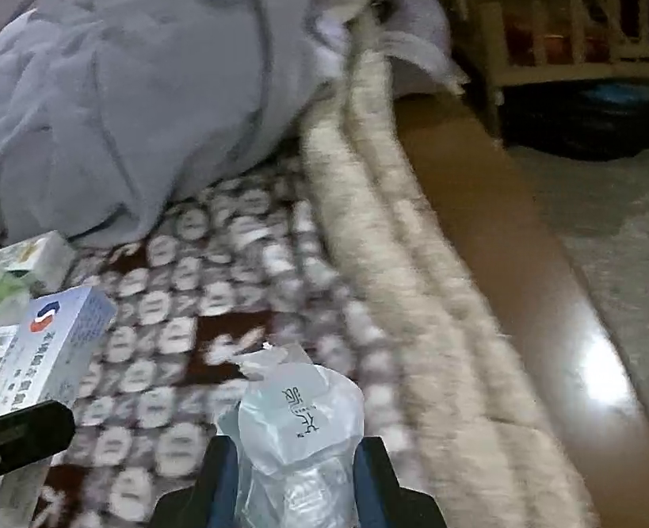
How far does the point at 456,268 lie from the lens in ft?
0.76

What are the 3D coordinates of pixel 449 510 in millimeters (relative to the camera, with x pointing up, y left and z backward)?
(-80, -43, -143)

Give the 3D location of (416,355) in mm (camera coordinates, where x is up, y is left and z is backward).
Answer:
(-36, -37, -190)

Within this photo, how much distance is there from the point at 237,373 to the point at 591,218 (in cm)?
86.6

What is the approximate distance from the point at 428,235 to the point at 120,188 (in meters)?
0.25

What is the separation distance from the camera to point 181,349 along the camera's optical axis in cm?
28.3

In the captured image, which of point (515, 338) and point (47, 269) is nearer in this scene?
point (515, 338)

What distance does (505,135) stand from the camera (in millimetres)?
1051

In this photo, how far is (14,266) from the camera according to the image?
14.70 inches

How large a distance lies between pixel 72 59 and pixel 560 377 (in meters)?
0.41

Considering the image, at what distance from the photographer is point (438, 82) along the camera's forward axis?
0.39 metres

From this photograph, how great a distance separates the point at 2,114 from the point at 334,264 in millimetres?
355

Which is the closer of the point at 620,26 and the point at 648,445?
the point at 648,445

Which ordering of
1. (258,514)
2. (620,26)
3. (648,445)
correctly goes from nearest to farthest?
(258,514), (648,445), (620,26)

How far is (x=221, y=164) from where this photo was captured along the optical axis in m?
0.35

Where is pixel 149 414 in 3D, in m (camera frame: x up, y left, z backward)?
(-0.082, 0.097, -0.249)

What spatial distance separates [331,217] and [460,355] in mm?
109

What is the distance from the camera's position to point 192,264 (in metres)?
0.34

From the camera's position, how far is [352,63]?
13.03 inches

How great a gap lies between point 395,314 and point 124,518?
16.2 cm

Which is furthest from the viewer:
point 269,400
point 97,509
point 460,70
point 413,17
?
point 460,70

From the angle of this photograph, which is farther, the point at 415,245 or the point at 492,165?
the point at 492,165

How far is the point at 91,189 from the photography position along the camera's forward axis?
0.36 meters
